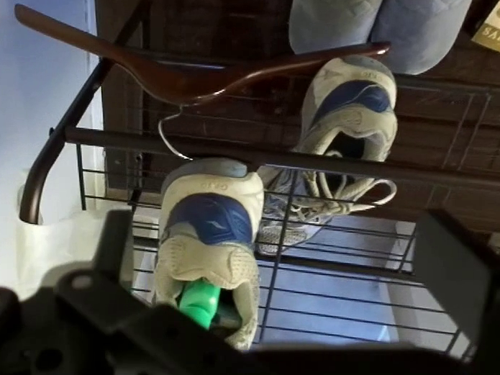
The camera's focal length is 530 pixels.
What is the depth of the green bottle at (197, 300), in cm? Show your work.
Physical size: about 2.9 cm
Endpoints: (181, 292), (217, 310)
Size in the image = sqrt((217 - 181)^2 + (310 - 292)^2) = 40 px
Distance from the camera = focal length * physical size / size in the image = 530 * 2.9 / 40 = 38.4 cm
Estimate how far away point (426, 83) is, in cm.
61.7
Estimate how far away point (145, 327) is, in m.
0.092
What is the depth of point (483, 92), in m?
0.649
